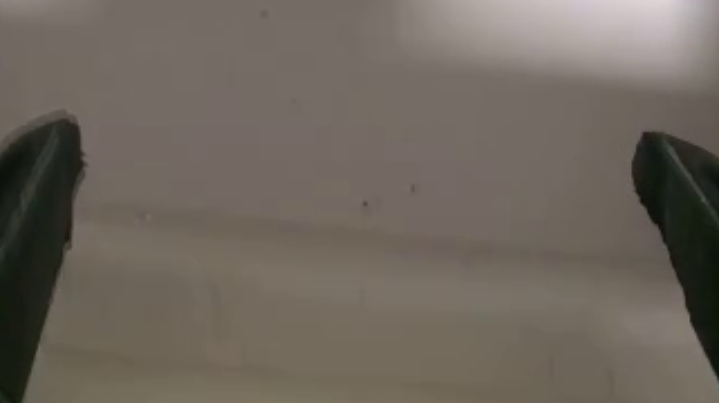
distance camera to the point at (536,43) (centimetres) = 26.6
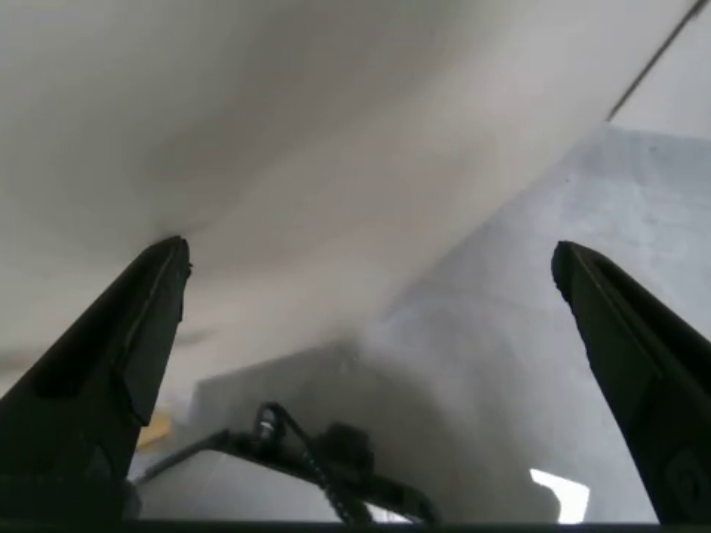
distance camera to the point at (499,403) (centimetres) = 65.0
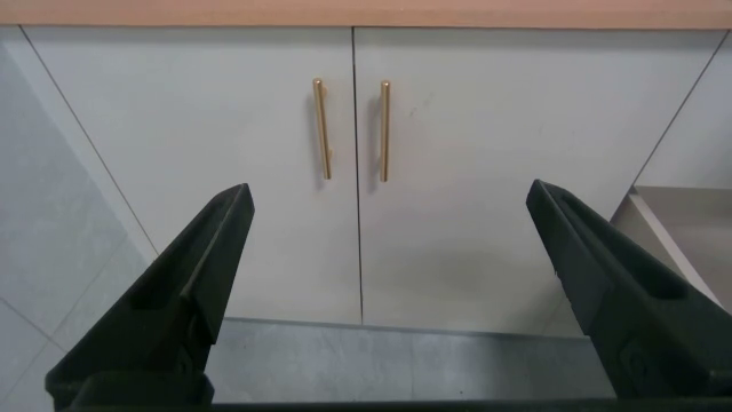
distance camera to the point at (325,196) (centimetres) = 57.6
